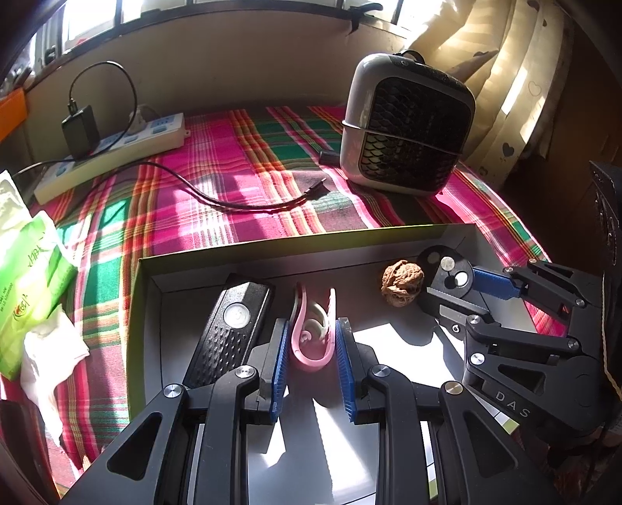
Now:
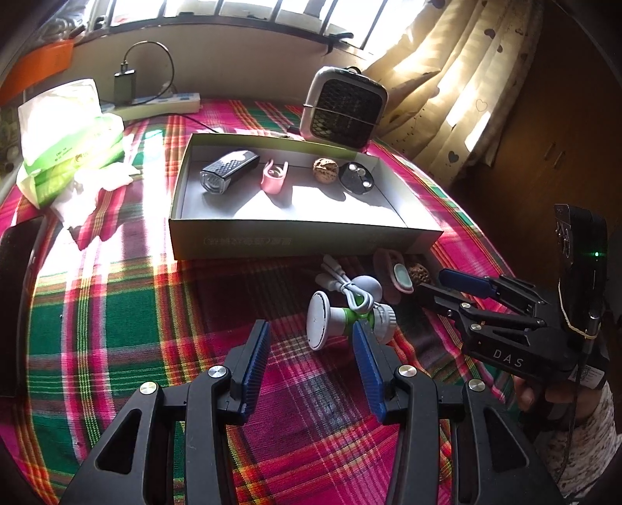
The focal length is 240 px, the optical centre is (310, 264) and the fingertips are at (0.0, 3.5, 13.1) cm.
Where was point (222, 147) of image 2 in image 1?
[207, 270]
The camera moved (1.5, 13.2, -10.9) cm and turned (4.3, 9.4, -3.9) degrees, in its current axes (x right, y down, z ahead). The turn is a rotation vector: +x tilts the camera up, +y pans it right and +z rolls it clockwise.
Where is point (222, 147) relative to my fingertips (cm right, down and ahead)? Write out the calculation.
Same point in image 1: (207, 270)
Lens distortion: too large to triangulate
Estimated depth ~ 22.2 cm
Right of the camera ~ -9.4 cm
Down from the camera ~ -12.5 cm
Offset = (right, down, depth) - fingertips = (-9.4, -12.5, 22.2) - (0.0, 3.5, 13.1) = (-9.4, -16.0, 9.1) cm
Between the fingers? no
